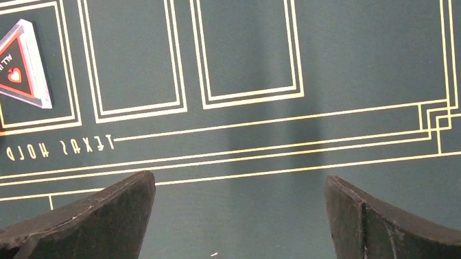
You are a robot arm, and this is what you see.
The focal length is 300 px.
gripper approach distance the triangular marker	0.112 meters
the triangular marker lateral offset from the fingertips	left: 0.189 meters
